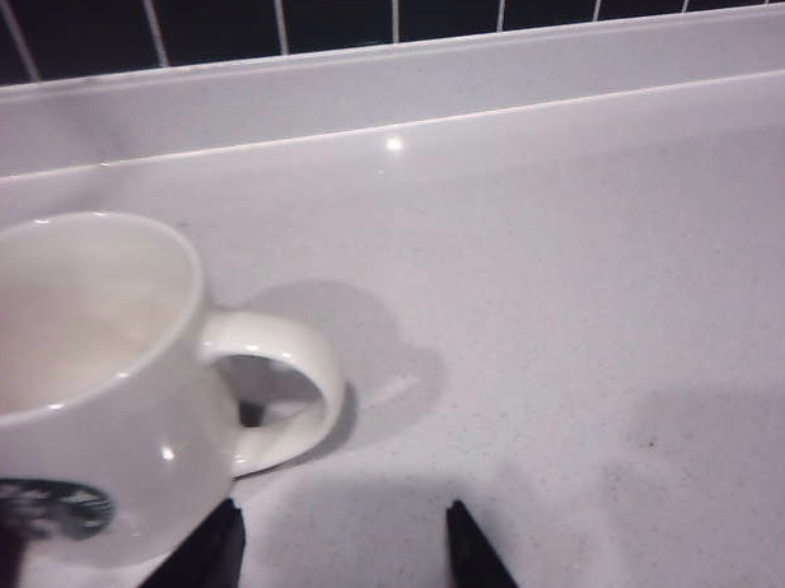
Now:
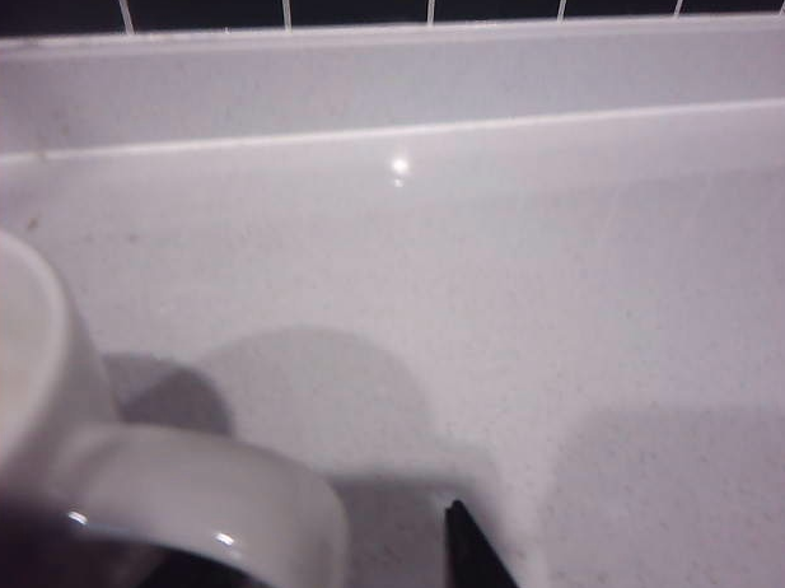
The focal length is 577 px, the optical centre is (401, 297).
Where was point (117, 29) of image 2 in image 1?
[155, 66]
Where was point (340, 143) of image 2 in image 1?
[331, 141]
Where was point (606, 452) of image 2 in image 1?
[517, 347]
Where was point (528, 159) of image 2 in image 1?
[481, 146]
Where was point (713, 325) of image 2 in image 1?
[604, 263]
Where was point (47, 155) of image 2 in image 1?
[106, 165]
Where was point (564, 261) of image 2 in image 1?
[501, 224]
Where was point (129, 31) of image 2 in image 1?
[164, 65]
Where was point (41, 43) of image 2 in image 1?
[98, 79]
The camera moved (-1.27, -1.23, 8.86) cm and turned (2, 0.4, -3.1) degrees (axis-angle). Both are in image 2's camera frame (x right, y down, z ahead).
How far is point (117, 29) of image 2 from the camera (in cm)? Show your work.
Match in image 1: (155, 66)
Lens distortion: small
Without the rotation = (155, 66) rotated by (-2, -0.4, 3.1) degrees = (166, 76)
Disparity in x = 166 − 117 = 49 px
Pixels from centre = 166 − 401 = -235 px
Depth = (focal length × move right − pixels from centre × move ahead) ÷ disparity = (577 × (-1.27) − (-235) × 8.86) ÷ 49 = (-732.79 − (-2082.1)) ÷ 49 = 1349.31 ÷ 49 = 27.5 cm
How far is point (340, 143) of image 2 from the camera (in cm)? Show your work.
Match in image 1: (331, 141)
Lens distortion: small
Without the rotation = (331, 141) rotated by (-2, -0.4, 3.1) degrees = (335, 159)
Disparity in y = 159 − 143 = 16 px
Pixels from centre = 159 − 297 = -138 px
Depth = (focal length × move down − pixels from centre × move ahead) ÷ disparity = (577 × (-1.23) − (-138) × 8.86) ÷ 16 = (-709.71 − (-1222.68)) ÷ 16 = 512.97 ÷ 16 = 32.1 cm
